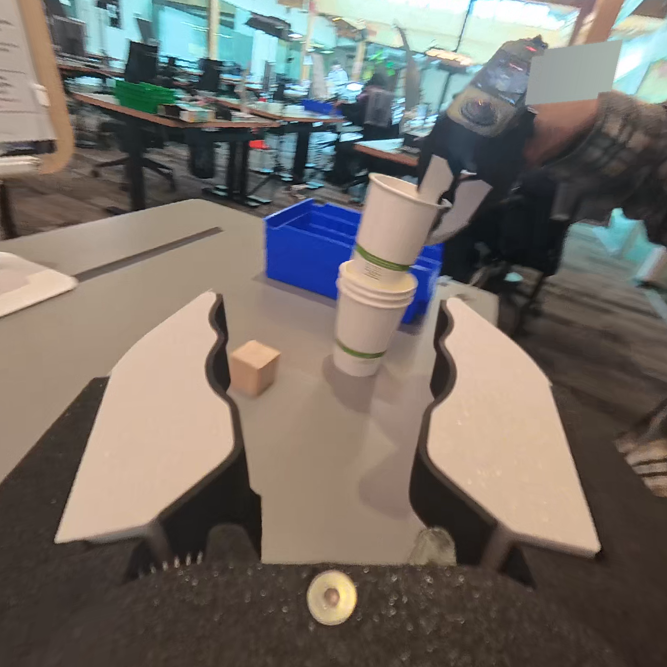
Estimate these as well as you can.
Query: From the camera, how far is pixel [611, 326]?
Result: 278.4 cm
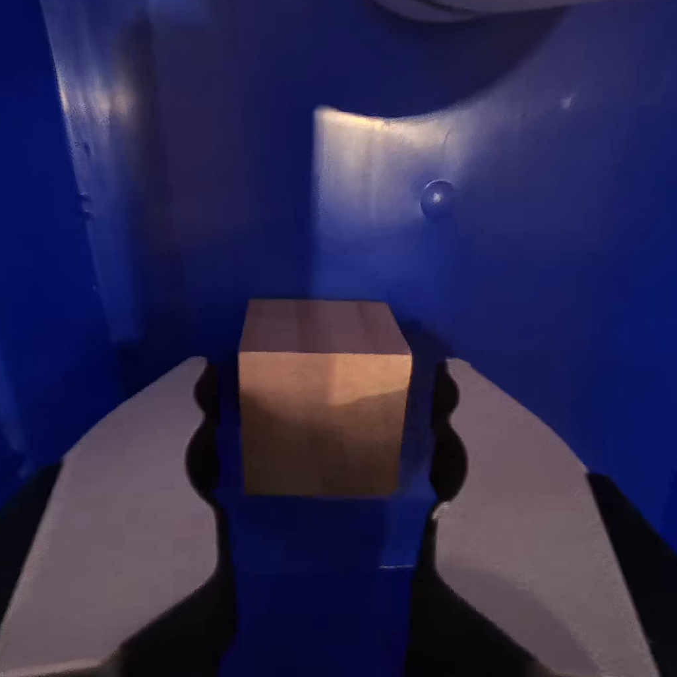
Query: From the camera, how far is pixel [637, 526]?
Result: 7.9 cm
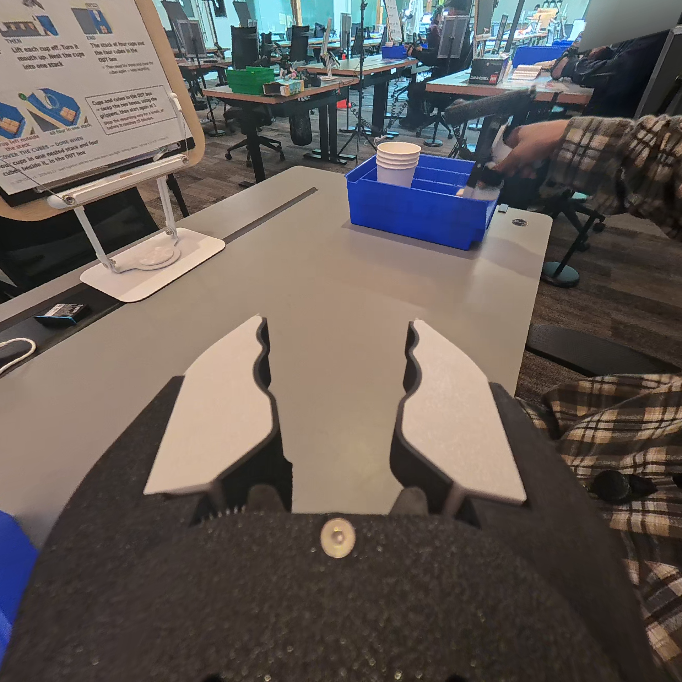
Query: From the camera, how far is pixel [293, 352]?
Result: 40.0 cm
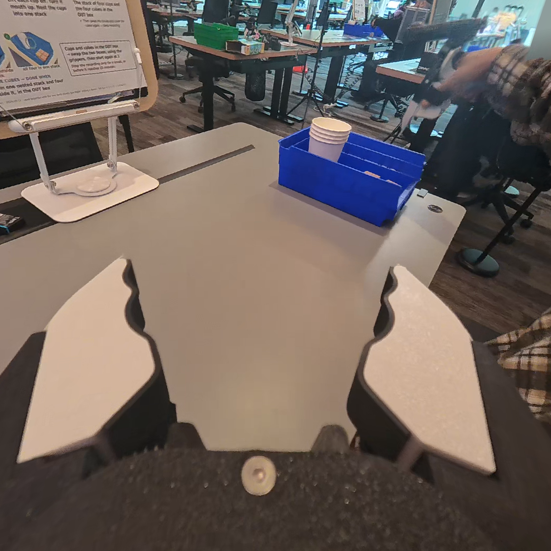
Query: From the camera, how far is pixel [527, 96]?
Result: 46.6 cm
